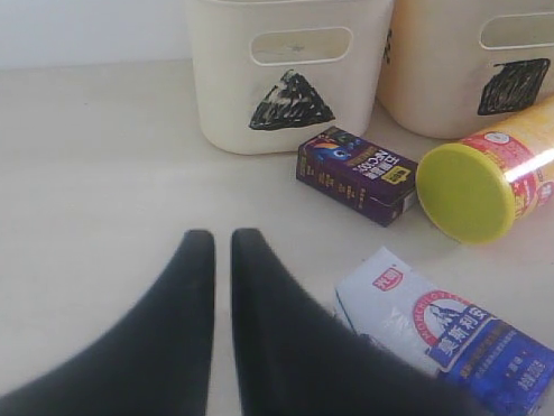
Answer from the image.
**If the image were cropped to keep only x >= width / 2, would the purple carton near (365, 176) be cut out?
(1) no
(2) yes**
1

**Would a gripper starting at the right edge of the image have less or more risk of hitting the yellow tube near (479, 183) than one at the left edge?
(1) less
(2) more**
2

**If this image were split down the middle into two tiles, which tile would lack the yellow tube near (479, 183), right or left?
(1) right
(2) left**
2

